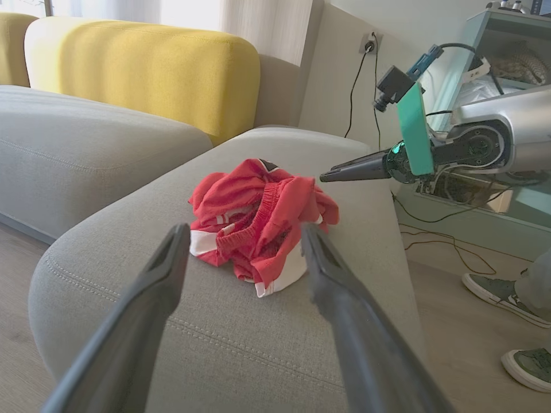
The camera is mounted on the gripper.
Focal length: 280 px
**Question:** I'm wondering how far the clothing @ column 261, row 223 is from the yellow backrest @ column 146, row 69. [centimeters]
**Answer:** About 102.9 centimeters

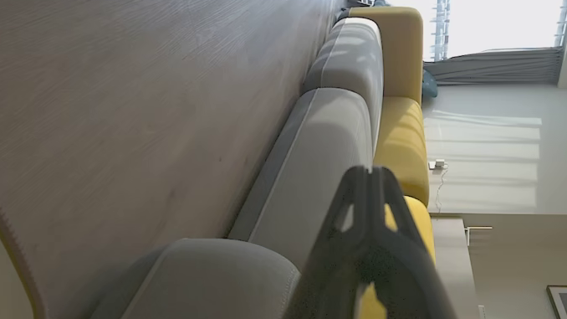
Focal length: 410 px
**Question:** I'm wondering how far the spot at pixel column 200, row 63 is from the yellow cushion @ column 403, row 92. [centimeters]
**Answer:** About 220.5 centimeters

